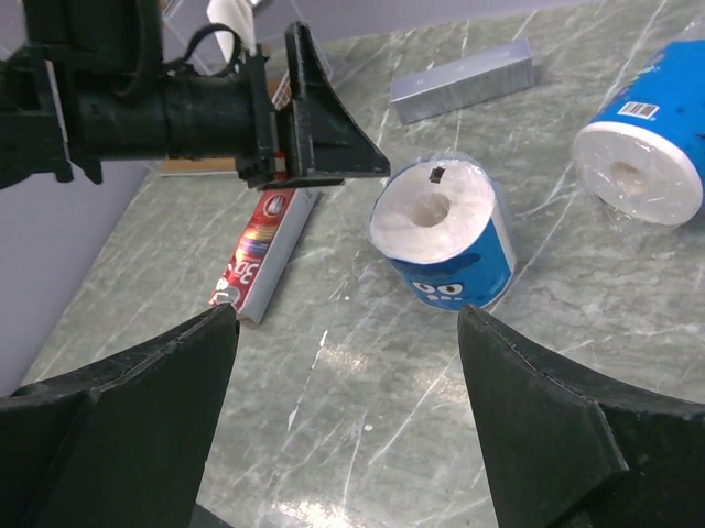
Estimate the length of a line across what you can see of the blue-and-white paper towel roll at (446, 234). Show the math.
Actual size ~ 10.2 cm
Edges: (383, 254), (502, 218)
Size in pixels = sqrt((502 - 383)**2 + (254 - 218)**2) = 124 px
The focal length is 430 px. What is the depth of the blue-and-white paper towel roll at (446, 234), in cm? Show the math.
Distance = focal length * actual size / size in pixels = 430 * 10.2 / 124 = 35.4 cm
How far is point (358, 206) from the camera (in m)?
0.546
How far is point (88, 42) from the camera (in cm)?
23.5
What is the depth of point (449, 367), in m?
0.406
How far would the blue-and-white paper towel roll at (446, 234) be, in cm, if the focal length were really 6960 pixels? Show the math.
Distance = focal length * actual size / size in pixels = 6960 * 10.2 / 124 = 572.5 cm
